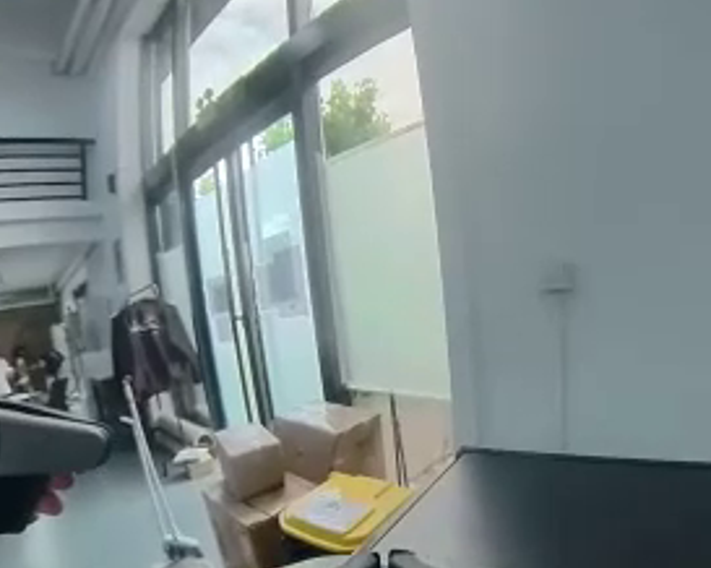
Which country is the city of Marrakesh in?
Morocco

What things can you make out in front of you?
Cardboard boxes, a yellow-topped container with paper on it, dark hanging clothing, tall windows, a white pole, a railing and a dark flat surface.

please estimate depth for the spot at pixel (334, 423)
5.4 ft.

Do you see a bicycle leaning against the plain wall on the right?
No, there isn't one.

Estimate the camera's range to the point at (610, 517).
1.6 ft.

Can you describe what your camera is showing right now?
It's a tilted view of a bright, high-ceilinged room with tall windows and glass doors, cardboard boxes and a yellow-topped container on the floor, and dark clothing hanging further back.

